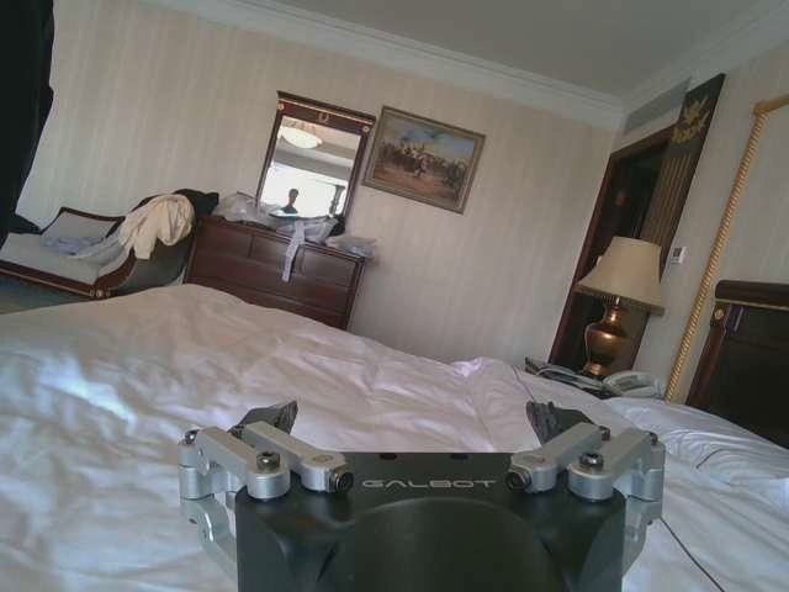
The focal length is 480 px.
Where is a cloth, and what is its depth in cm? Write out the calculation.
Pixel: (165, 218)
Opposite edges: (124, 246), (190, 204)
Apparent span = √((190 - 124)² + (246 - 204)²) = 78 px
Actual span ≈ 48.4 cm
Distance from the camera = focal length × actual span / apparent span = 480 × 48.4 / 78 = 297.8 cm
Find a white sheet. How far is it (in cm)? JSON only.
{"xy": [105, 381], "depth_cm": 77.8}
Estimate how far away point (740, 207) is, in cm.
208.9
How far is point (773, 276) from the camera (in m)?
1.797
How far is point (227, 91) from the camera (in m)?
3.669
